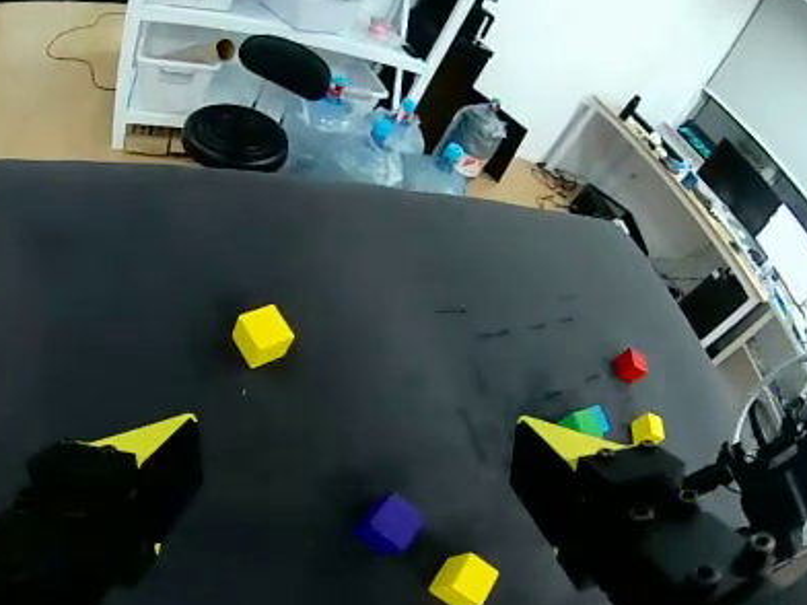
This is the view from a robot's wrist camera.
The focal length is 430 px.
To pick up the yellow cube seen at x=264, y=336, how wide is it across? 4 cm
From the camera, how far is the purple cube seen at x=392, y=523? 23 cm
